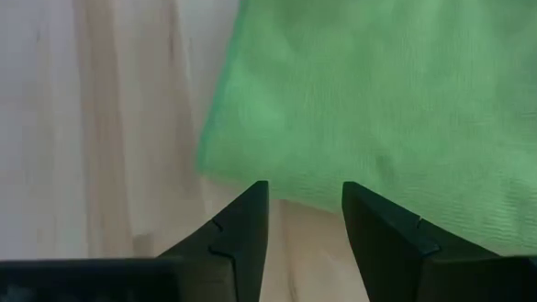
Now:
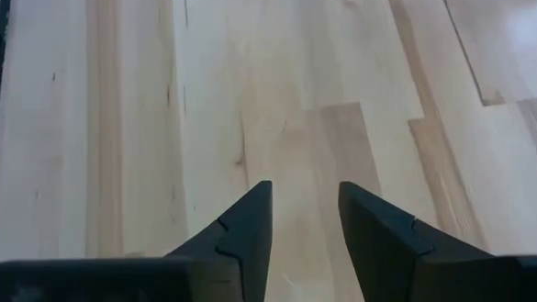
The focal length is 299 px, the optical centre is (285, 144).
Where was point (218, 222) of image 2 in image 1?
on the gripper
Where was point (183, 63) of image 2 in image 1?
[186, 9]
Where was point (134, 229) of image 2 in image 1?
[141, 208]
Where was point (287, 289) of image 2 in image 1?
[331, 272]
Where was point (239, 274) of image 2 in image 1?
on the gripper
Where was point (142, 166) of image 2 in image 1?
[146, 133]
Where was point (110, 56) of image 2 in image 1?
[100, 7]
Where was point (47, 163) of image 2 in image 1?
[36, 136]
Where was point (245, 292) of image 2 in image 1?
on the gripper
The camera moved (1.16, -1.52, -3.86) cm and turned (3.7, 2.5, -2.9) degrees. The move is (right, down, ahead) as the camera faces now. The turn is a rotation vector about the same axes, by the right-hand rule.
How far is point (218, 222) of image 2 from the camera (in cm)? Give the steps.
Match in image 1: it moves with the camera, so can't triangulate
Depth by eye ~ 7.2 cm
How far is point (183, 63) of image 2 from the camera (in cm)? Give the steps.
Match in image 1: (186, 9)
Lens distortion: small
Without the rotation = (186, 9) rotated by (-3.7, -2.5, 2.9) degrees = (181, 25)
Disparity in y = 25 - 63 = -38 px
Pixels from centre = 25 - 144 = -119 px
Depth = (focal length * move down - pixels from centre * move ahead) / disparity = (299 * (-1.52) - (-119) * (-3.86)) / (-38) = (-454.48 - 459.34) / (-38) = -913.82 / (-38) = 24.0 cm
